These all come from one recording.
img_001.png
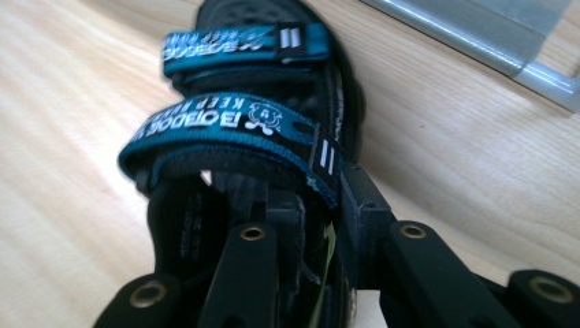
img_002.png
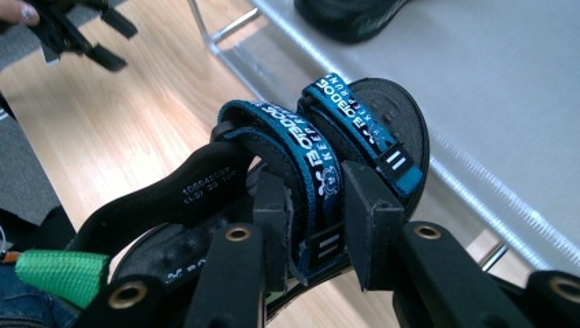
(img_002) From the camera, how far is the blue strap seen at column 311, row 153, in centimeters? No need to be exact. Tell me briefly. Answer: About 9 centimetres from the camera.
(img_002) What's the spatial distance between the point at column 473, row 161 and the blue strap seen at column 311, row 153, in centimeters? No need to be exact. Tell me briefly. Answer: approx 15 centimetres
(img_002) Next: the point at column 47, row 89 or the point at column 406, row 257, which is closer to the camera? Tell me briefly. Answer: The point at column 406, row 257, it seems.
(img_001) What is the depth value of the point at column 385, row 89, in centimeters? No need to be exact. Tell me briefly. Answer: Roughly 17 centimetres from the viewpoint.
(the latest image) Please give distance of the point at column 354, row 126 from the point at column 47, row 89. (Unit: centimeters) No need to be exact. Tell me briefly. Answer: Somewhere around 53 centimetres.
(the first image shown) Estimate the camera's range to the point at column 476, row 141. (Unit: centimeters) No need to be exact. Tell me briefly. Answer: Looks like 16 centimetres.
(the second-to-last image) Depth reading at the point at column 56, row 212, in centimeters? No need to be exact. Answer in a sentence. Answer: It's roughly 19 centimetres from the lens.
